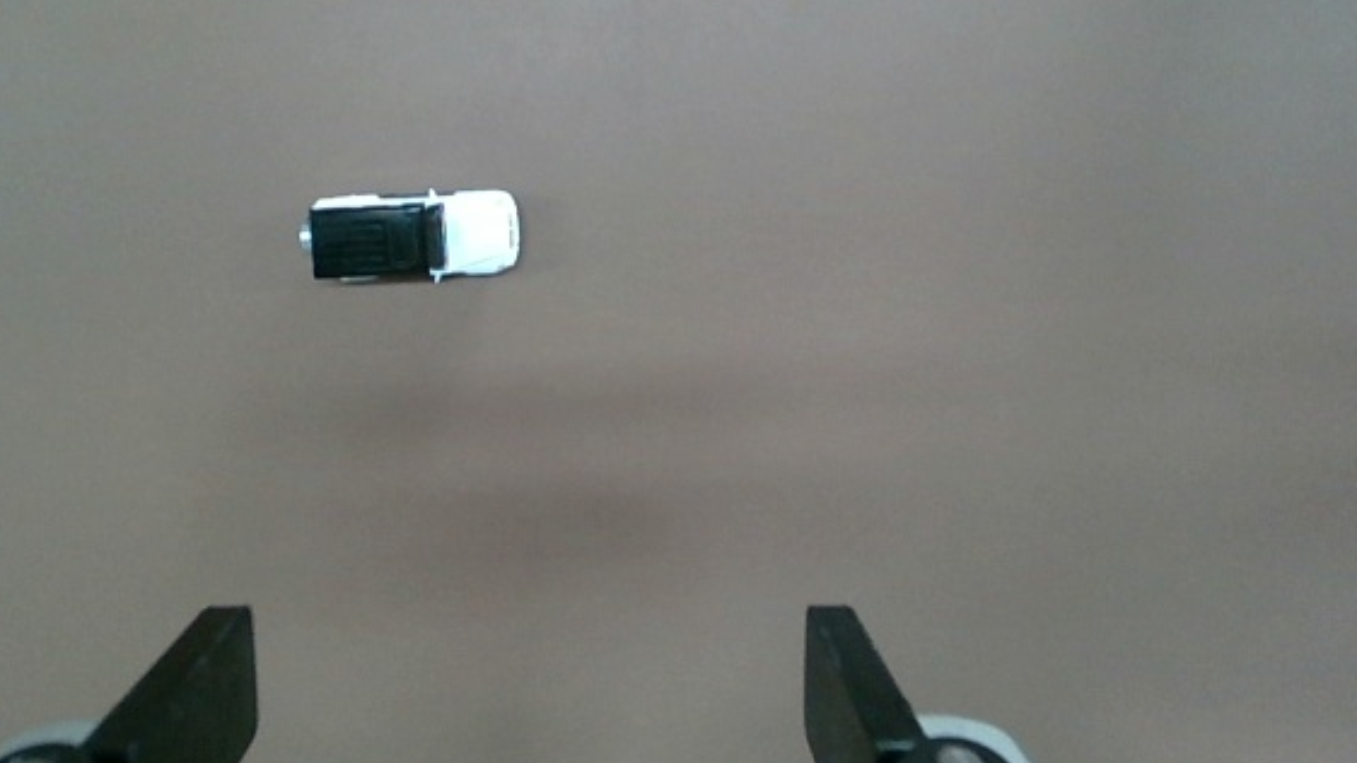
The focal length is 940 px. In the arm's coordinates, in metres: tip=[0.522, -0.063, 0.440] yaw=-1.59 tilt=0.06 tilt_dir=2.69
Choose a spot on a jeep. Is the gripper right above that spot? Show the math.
Jeep: pixel (411, 235)
Going straight down, the gripper lands at: (594, 261)
Error right in the image ≈ -0.108 m
Error up in the image ≈ 0.024 m
Image right, in the arm's axes = (cos(yaw), sin(yaw)) = (cos(-1.59), sin(-1.59)) = (-0.019, -1.000)
Image up, in the arm's axes = (-sin(yaw), cos(yaw)) = (1.000, -0.019)
Move = error right × image right + error up × image up = -0.108 × (-0.019, -1.000) + 0.024 × (1.000, -0.019) = (0.026, 0.108) m
Target = tip + move = (0.522, -0.063) + (0.026, 0.108) = (0.548, 0.045) m
Length of the move = √(0.026² + 0.108²) = 0.111 m
Lined up (within 0.02 m)? 0.111 ≥ 0.02, so no
